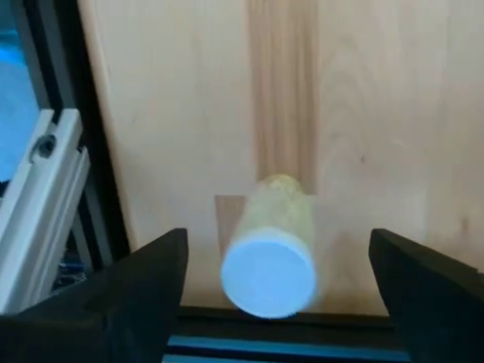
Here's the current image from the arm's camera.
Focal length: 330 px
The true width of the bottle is 2.4 centimeters.
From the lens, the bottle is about 8.8 centimeters away.
